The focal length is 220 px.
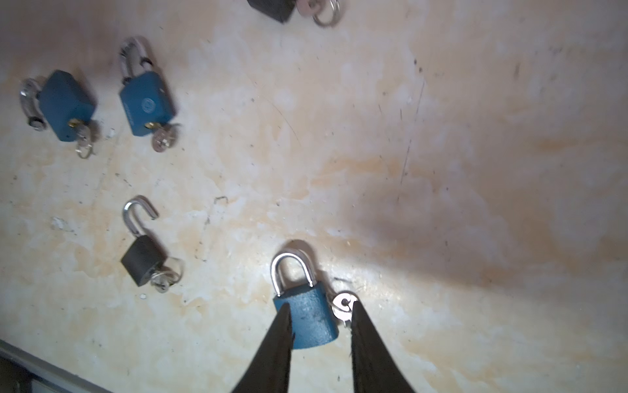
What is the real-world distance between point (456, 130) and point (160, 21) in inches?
9.17

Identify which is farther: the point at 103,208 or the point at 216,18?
the point at 103,208

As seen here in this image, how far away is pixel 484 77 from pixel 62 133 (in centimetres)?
33.1

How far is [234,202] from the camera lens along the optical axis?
17.0 centimetres

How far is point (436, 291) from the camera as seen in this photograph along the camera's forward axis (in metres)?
0.136

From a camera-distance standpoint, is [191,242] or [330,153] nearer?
[330,153]

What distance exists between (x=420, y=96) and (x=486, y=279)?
0.108m

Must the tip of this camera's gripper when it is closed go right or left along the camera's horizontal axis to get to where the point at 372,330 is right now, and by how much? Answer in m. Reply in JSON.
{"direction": "right", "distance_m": 0.019}

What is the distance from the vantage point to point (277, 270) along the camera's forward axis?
15.8 centimetres

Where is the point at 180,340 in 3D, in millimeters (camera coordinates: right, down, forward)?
(-122, 123, 195)

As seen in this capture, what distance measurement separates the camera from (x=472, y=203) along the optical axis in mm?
128

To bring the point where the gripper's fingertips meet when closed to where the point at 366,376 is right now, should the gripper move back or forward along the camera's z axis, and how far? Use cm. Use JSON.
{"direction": "back", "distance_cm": 3.4}

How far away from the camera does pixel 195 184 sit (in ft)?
0.585

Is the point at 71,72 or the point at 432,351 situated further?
the point at 71,72

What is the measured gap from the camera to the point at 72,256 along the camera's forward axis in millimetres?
226

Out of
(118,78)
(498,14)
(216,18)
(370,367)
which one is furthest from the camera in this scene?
(118,78)

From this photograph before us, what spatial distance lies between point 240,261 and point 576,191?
21.1 cm

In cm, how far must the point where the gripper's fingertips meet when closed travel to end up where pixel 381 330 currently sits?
7.7

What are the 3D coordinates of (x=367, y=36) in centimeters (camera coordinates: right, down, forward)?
(3.0, -9.0, 13.6)

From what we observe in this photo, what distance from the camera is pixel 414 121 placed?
133 mm

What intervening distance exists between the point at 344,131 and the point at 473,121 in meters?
0.073

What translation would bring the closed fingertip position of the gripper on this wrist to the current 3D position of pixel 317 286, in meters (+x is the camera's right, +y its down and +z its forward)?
(0.001, 0.008, 0.052)

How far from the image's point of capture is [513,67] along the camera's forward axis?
118 mm

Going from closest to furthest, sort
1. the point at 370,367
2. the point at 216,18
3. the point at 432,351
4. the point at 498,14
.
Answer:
1. the point at 370,367
2. the point at 498,14
3. the point at 432,351
4. the point at 216,18

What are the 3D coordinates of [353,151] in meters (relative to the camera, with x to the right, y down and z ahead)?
(0.023, -0.024, 0.143)

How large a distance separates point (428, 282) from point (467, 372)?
0.056 metres

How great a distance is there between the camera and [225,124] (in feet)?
0.547
